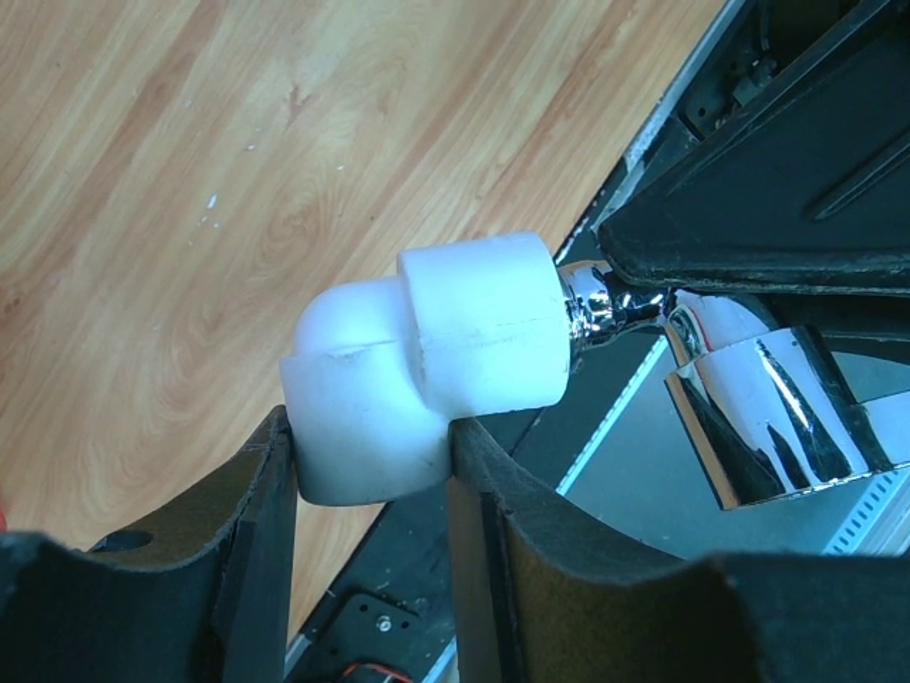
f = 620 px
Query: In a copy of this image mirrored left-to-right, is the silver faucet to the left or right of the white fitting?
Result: left
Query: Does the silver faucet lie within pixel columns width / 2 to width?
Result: yes
